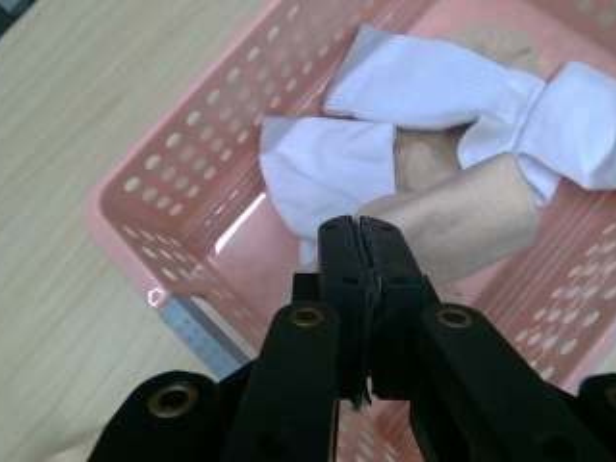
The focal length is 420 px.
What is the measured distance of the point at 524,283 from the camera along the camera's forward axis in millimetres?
241

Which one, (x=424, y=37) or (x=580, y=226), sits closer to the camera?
(x=580, y=226)

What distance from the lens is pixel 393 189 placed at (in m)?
0.235

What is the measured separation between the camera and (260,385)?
57mm

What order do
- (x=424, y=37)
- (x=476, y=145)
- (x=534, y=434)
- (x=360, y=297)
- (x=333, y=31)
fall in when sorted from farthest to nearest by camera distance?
(x=424, y=37)
(x=333, y=31)
(x=476, y=145)
(x=360, y=297)
(x=534, y=434)

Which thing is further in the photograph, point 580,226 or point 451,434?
point 580,226

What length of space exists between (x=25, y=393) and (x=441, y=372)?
302 millimetres

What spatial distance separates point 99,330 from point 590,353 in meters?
0.270

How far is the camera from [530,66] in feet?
0.846

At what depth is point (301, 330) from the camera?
0.227 feet

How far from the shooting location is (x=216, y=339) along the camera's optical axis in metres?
0.178

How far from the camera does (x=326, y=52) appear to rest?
0.868 ft

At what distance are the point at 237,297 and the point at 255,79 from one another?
0.126 meters

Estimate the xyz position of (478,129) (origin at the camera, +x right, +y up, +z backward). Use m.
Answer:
(0.091, 0.054, -0.220)

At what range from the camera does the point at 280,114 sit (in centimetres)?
26.7

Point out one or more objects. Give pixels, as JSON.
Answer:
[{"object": "beige sock", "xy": [459, 218]}]

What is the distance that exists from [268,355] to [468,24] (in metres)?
0.287

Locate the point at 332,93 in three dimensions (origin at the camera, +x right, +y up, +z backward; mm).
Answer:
(15, 87, -263)
